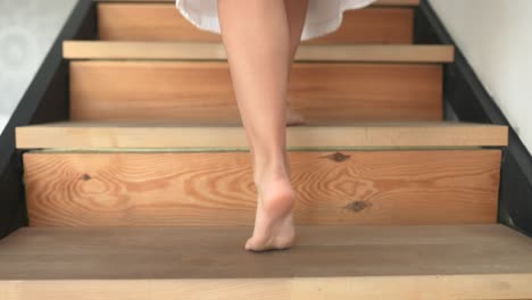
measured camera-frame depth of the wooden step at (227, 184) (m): 1.49
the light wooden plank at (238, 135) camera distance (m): 1.49
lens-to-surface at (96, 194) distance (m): 1.49
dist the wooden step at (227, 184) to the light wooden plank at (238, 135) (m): 0.09
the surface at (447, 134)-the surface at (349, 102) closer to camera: surface at (447, 134)
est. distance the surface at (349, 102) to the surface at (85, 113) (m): 0.58
